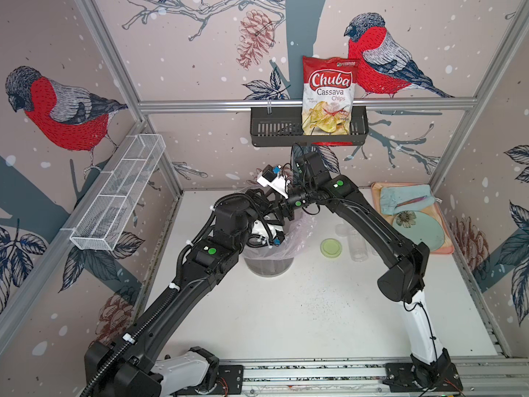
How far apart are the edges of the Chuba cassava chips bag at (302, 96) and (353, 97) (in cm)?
16.8
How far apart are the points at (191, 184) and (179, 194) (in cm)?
7.7
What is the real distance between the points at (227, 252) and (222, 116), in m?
0.679
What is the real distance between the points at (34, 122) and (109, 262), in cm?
42.5
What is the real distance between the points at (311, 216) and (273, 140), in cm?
31.8
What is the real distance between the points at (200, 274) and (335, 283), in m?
0.574
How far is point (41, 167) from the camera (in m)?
0.619
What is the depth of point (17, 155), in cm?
55.8
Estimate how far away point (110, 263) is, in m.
0.831
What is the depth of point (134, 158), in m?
0.896
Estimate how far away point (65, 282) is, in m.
0.667
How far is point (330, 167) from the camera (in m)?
1.228
